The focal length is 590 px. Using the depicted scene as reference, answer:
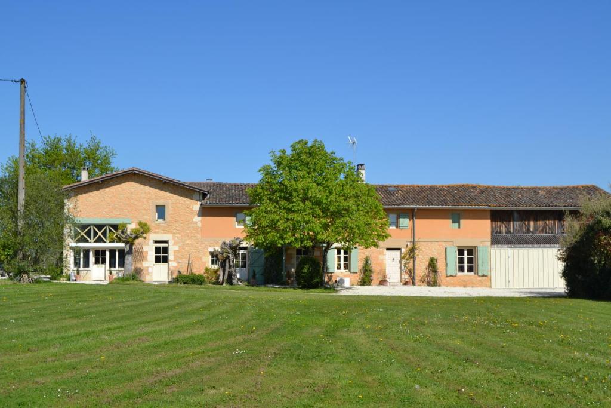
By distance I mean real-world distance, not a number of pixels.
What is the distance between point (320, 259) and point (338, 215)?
5.21 metres

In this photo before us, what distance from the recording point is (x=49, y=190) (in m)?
26.7

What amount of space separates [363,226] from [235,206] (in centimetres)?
811

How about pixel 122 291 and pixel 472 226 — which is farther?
pixel 472 226

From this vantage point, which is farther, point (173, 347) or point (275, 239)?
point (275, 239)

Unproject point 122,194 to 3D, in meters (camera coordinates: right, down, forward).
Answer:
(-9.88, -0.52, 32.12)

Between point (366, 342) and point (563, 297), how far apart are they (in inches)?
671

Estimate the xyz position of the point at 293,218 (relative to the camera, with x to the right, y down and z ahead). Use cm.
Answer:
(-54, 69, 2736)

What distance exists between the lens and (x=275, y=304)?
17.9 metres

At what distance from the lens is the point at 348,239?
2798 centimetres

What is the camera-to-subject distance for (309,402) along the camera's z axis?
7.48m

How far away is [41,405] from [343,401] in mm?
3726

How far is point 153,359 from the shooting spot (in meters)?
9.83

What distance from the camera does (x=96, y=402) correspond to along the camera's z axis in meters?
7.38

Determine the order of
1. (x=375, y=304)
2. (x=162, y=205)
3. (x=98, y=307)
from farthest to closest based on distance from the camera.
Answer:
(x=162, y=205)
(x=375, y=304)
(x=98, y=307)

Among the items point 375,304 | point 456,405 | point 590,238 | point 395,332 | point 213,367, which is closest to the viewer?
point 456,405

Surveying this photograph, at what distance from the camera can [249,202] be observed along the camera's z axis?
3231cm

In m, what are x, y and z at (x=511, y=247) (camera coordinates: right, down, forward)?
(11.65, 2.47, 33.72)

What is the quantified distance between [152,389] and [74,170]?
4894cm

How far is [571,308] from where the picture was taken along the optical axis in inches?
742

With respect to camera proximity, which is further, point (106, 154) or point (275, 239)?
point (106, 154)

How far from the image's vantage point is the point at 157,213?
1282 inches

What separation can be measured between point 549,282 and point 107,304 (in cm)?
2574
